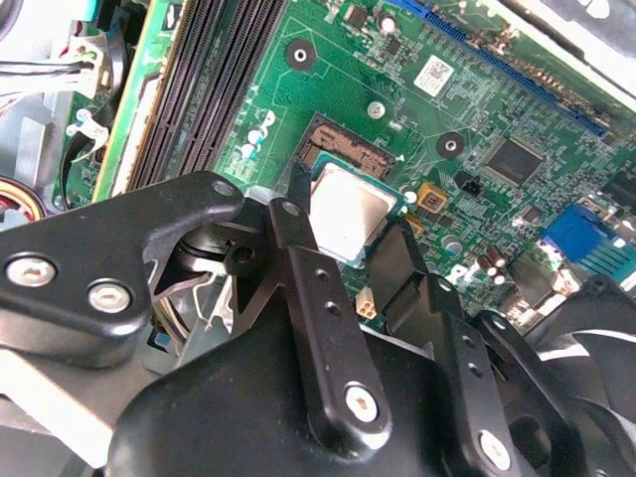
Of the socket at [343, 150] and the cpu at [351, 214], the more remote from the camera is the socket.
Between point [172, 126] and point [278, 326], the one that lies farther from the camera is point [172, 126].
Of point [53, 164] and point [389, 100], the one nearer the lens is point [389, 100].
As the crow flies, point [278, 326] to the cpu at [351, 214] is 8 cm.
